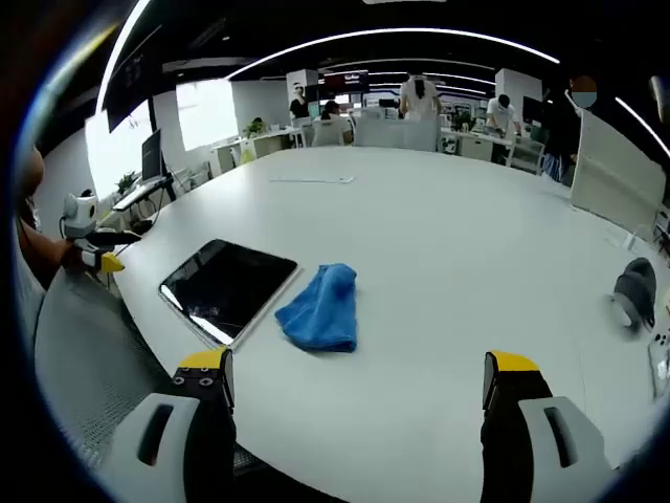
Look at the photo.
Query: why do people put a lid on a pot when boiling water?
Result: It traps heat so the water boils faster.
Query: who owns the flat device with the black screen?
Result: Can't tell from the photo.
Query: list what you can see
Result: A white table, a dark-screened tablet-like device, a cloth, gripper jaws with yellow tips, chairs, a monitor and some people in the background.
Query: camera to the crumpled blue cleaning cloth at pixel x=320, y=306 distance pls
Result: approximately 22.0 cm
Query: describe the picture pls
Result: A wide fisheye view from a gripper over a white table in an office, with a blue cloth beside a flat black-screened device and people working in the background.
Query: Not the pixel distance, the real one: how far is the crumpled blue cleaning cloth at pixel x=320, y=306 from the surface at x=481, y=402?
Result: approximately 18.6 cm
